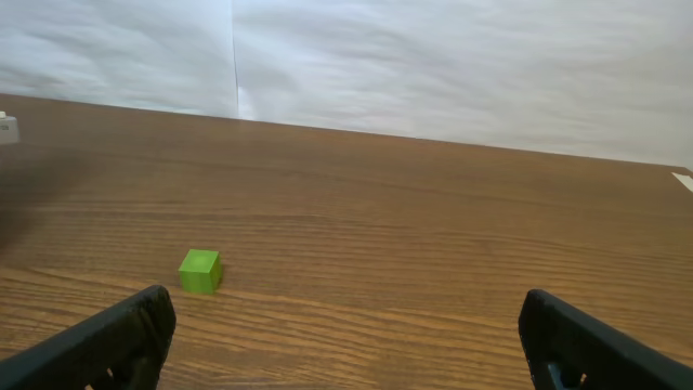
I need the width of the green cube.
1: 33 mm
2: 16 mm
1

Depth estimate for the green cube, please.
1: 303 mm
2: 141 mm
1

